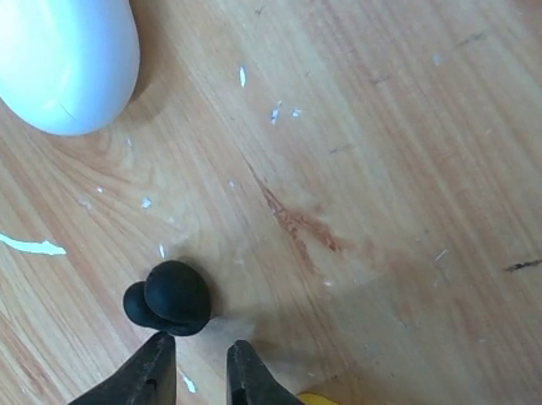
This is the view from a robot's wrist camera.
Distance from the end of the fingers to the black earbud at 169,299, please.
1.6 cm.
